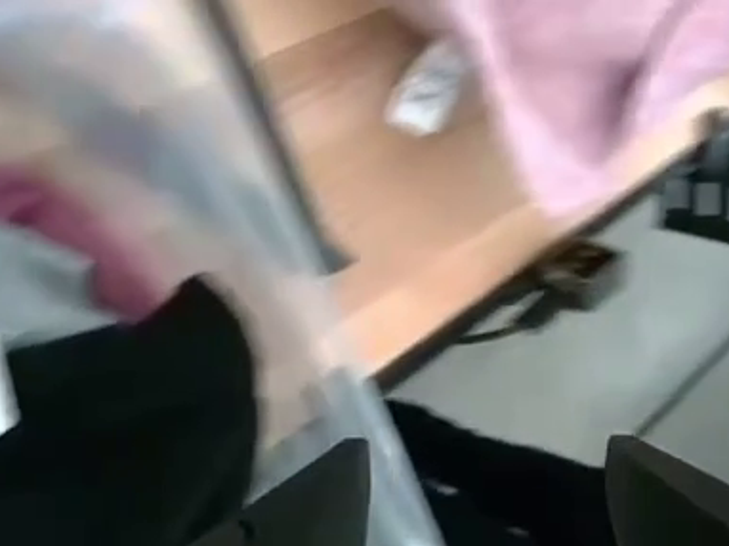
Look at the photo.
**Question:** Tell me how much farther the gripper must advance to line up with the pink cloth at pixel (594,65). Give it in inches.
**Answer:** 9.3 in.

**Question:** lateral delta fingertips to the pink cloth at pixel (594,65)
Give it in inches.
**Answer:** 2.8 in right.

